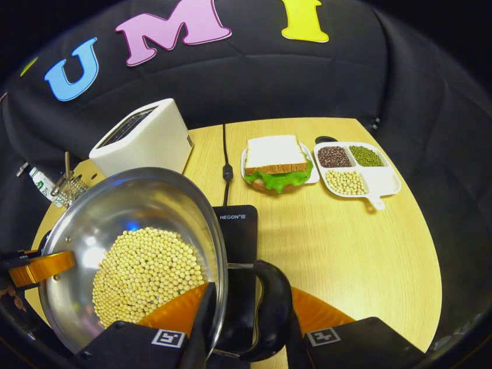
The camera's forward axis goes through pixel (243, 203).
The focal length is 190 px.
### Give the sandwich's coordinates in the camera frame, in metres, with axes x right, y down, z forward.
(0.056, -0.073, 0.292)

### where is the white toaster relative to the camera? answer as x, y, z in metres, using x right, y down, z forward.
(-0.161, -0.119, 0.274)

